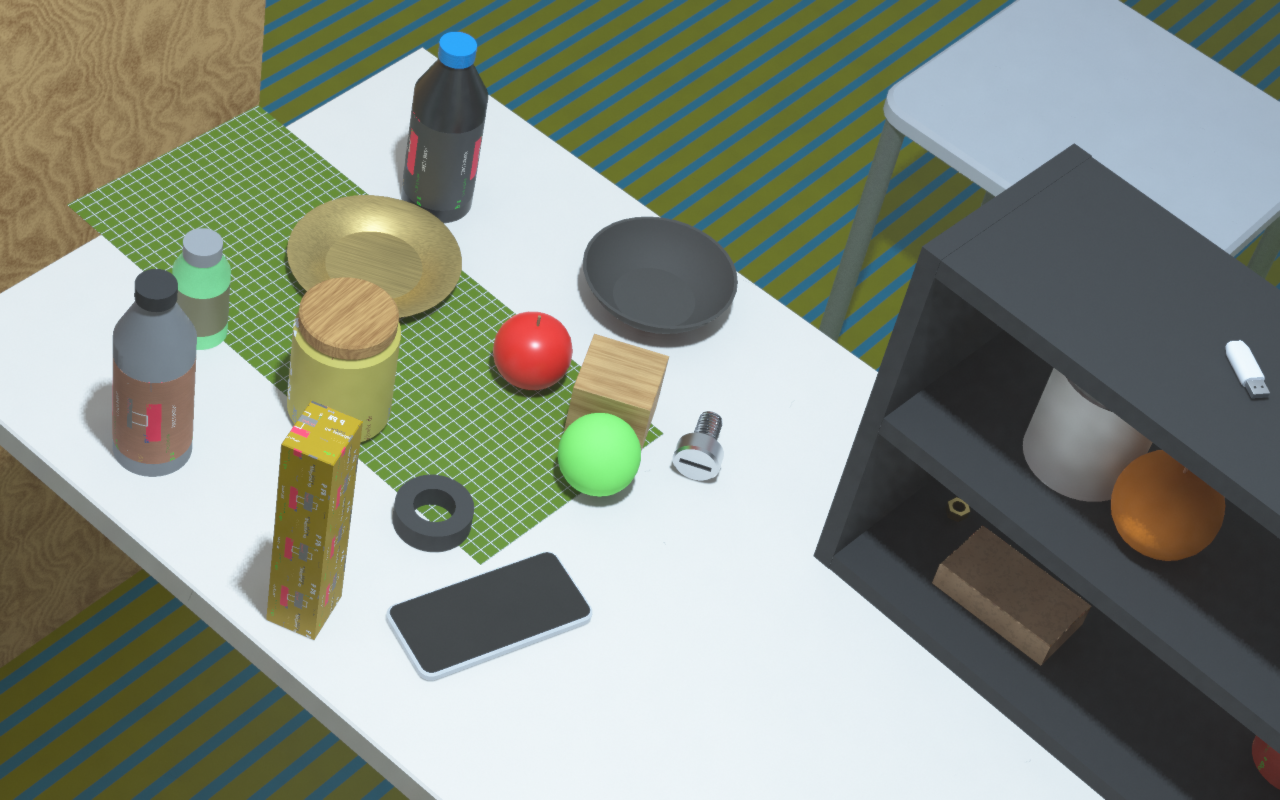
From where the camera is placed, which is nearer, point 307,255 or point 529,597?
point 529,597

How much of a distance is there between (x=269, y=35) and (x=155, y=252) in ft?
5.171

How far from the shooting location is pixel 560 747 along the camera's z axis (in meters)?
1.678

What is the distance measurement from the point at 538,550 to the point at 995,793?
0.381 meters

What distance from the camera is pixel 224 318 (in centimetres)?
186.2

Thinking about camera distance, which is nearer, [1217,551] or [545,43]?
[1217,551]

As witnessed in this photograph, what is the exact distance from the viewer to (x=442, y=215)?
6.575 feet

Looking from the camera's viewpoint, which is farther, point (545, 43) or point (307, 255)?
point (545, 43)

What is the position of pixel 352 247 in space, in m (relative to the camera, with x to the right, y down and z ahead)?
(-0.238, -0.126, 1.968)

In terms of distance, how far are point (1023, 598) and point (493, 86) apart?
184.4cm

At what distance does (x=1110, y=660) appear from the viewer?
5.881 feet

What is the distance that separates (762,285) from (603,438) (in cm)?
150.0

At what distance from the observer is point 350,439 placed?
1579mm

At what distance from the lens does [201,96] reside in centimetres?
231.2

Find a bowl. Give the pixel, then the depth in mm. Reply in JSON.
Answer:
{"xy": [659, 274], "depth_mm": 2008}

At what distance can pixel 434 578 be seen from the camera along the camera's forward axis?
1759mm

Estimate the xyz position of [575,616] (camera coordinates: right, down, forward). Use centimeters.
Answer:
(-4.7, 15.9, 174.7)

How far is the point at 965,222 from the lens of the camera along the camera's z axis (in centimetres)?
161.2
